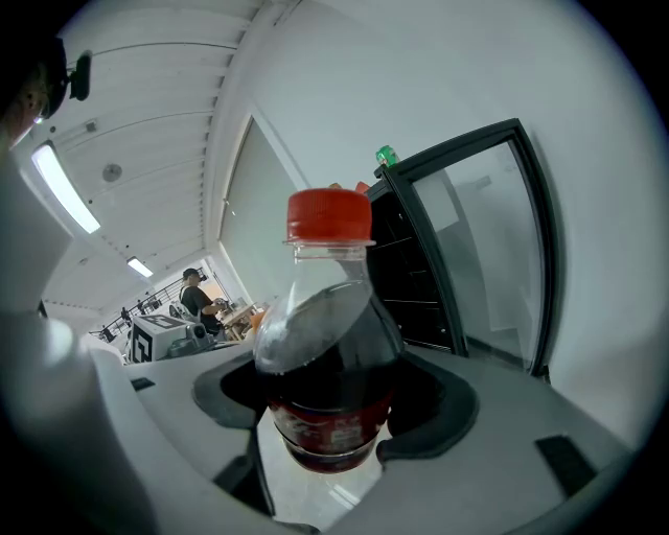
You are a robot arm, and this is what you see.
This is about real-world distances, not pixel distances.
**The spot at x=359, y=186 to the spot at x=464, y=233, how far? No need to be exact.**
Approx. 54 centimeters

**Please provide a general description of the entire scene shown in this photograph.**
A clear plastic bottle with a red cap, partly filled with a dark liquid, stands between the dark jaws of a gripper. Behind it, a black-framed unit with a glass door stands open, and a green can is visible near its top. To the left, a person wearing a cap and dark clothing is present in the background of a bright room.

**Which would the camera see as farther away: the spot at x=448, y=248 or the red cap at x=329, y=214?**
The spot at x=448, y=248

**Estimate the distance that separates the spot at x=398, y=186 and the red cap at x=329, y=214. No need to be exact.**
Approx. 27 centimeters

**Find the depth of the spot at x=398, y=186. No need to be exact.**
Approx. 28 centimeters

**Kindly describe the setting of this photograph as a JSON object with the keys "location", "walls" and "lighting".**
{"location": "indoors", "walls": "white", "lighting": "bright ceiling lights"}

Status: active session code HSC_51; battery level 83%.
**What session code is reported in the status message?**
The session code is HSC_51.

